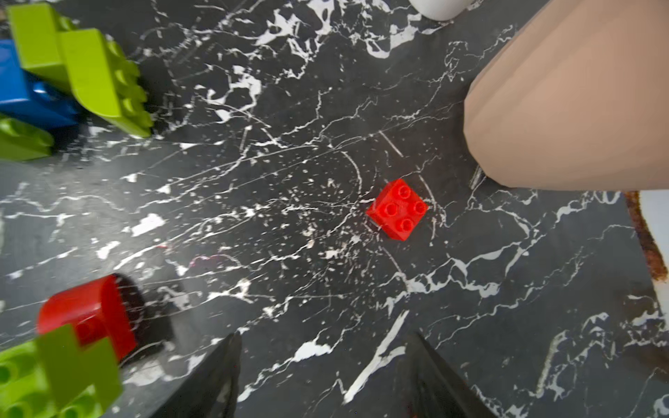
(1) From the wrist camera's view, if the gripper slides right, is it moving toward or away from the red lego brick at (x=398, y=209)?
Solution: toward
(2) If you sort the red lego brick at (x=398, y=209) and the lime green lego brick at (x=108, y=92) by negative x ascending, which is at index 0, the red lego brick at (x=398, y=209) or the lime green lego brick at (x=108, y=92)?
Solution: the red lego brick
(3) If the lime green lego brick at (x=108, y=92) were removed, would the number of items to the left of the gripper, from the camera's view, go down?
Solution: yes
